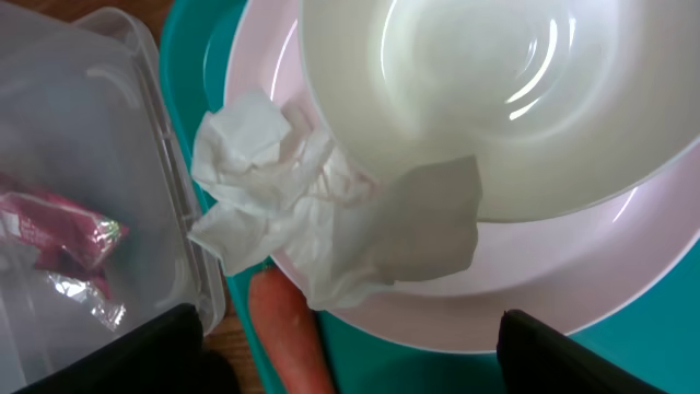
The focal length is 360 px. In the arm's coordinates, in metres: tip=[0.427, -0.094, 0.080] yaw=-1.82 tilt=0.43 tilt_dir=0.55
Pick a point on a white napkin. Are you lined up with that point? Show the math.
White napkin: pixel (365, 234)
Going straight down, the gripper lands at: (367, 294)
Gap right in the image: about 0.000 m
Gap up in the image: about 0.021 m
Image right, in the arm's axes = (cos(yaw), sin(yaw)) = (cos(-1.82), sin(-1.82)) = (-0.247, -0.969)
Image up, in the arm's axes = (-sin(yaw), cos(yaw)) = (0.969, -0.247)
Move = gap right * image right + gap up * image up = 0.000 * (-0.247, -0.969) + 0.021 * (0.969, -0.247) = (0.020, -0.005) m
Target = tip + move = (0.427, -0.094) + (0.020, -0.005) = (0.447, -0.099) m
Distance to move = sqrt(0.020^2 + (-0.005)^2) = 0.021 m
Lined up (within 0.02 m)? 0.021 >= 0.02, so no
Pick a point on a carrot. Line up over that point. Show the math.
Carrot: pixel (280, 312)
Going straight down, the gripper lands at: (367, 294)
Gap right in the image: about -0.053 m
Gap up in the image: about -0.033 m
Image right, in the arm's axes = (cos(yaw), sin(yaw)) = (cos(-1.82), sin(-1.82)) = (-0.247, -0.969)
Image up, in the arm's axes = (-sin(yaw), cos(yaw)) = (0.969, -0.247)
Move = gap right * image right + gap up * image up = -0.053 * (-0.247, -0.969) + (-0.033) * (0.969, -0.247) = (-0.019, 0.060) m
Target = tip + move = (0.427, -0.094) + (-0.019, 0.060) = (0.408, -0.034) m
Distance to move = sqrt((-0.019)^2 + 0.060^2) = 0.063 m
Lined up already (within 0.02 m)? 0.063 >= 0.02, so no
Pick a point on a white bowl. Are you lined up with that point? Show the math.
White bowl: pixel (543, 85)
Going straight down, the gripper lands at: (367, 294)
Gap right in the image: about 0.054 m
Gap up in the image: about 0.069 m
Image right, in the arm's axes = (cos(yaw), sin(yaw)) = (cos(-1.82), sin(-1.82)) = (-0.247, -0.969)
Image up, in the arm's axes = (-sin(yaw), cos(yaw)) = (0.969, -0.247)
Move = gap right * image right + gap up * image up = 0.054 * (-0.247, -0.969) + 0.069 * (0.969, -0.247) = (0.054, -0.069) m
Target = tip + move = (0.427, -0.094) + (0.054, -0.069) = (0.481, -0.163) m
Distance to move = sqrt(0.054^2 + (-0.069)^2) = 0.088 m
Lined up (within 0.02 m)? 0.088 >= 0.02, so no
